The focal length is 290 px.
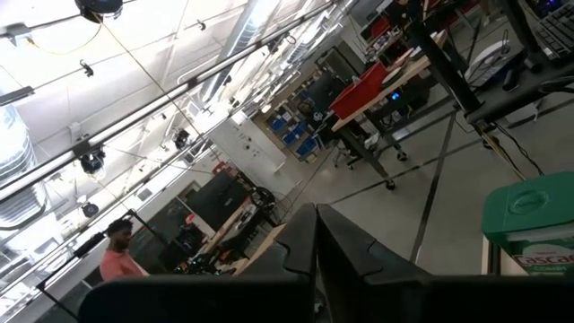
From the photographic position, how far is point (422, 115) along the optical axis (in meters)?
3.199

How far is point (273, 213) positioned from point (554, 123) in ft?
8.120

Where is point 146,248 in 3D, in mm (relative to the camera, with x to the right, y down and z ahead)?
(-1851, 1085, 3742)

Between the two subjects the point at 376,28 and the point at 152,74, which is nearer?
the point at 152,74

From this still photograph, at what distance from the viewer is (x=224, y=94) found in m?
5.115

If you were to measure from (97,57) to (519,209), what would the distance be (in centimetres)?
340.6

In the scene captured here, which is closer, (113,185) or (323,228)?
(323,228)

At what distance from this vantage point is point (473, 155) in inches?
105.13

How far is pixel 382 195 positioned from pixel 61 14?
3393mm

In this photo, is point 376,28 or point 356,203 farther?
point 376,28

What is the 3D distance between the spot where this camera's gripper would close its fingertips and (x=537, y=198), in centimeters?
59.8

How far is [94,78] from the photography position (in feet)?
9.795

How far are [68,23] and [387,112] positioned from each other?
315.4 cm

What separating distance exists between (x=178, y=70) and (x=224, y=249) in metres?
2.688

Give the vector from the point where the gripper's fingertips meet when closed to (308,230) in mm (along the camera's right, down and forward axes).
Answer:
(-5, -1, -29)

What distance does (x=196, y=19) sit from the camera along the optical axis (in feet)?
11.812

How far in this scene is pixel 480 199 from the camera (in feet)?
7.121

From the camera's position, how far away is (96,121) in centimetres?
357.4

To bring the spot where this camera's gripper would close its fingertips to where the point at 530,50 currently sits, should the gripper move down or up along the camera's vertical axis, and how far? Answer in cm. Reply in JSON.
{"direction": "up", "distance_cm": 38.2}

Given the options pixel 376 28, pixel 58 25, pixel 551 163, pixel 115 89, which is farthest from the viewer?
pixel 376 28

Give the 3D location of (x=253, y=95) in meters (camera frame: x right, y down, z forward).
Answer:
(-0.654, -1.244, 5.263)

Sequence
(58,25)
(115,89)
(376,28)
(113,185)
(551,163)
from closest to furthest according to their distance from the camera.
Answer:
(551,163) < (58,25) < (115,89) < (113,185) < (376,28)

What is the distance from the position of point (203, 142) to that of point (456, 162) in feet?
12.785

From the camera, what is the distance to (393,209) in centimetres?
296.5

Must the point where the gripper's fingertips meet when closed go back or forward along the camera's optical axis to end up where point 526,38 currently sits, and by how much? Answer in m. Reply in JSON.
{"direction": "forward", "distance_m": 0.779}

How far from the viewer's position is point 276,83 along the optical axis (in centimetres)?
531.5

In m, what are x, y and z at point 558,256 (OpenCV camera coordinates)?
(0.463, 0.158, 0.496)
